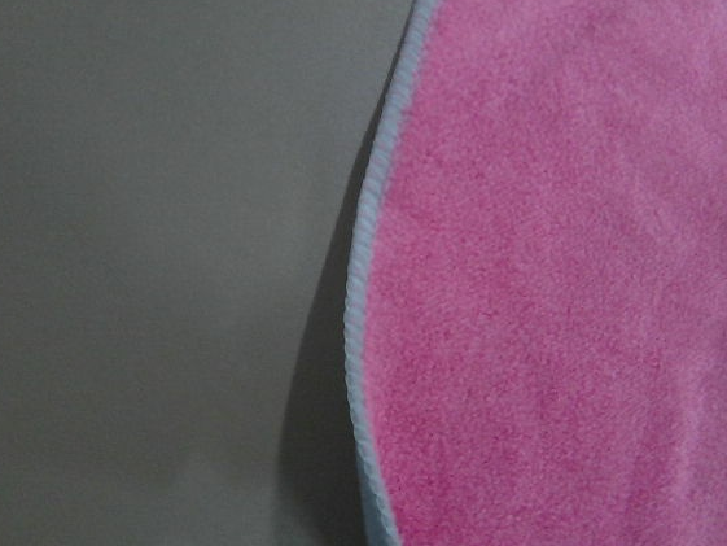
Q: Which sits closer to the camera, the spot at (424, 145) or the spot at (68, 44), in this frame?
A: spot at (68, 44)
Q: How far away from the viewer does the spot at (406, 186) sit, in cm? Digits only.
A: 17.8
Q: How far does the camera sit from the spot at (429, 353), in cm? Digits only.
A: 17.9
Q: Where along the depth axis is the spot at (565, 240), counting from the camera, in cm? Digits only.
A: 19.6
Q: Going by depth from the camera, is the spot at (244, 275) the nearer one relative to the spot at (555, 435)?
A: Yes
Q: What's the as-the-crow-flies distance from the spot at (555, 435) to the spot at (429, 353), in cm? Digits only.
A: 5.1
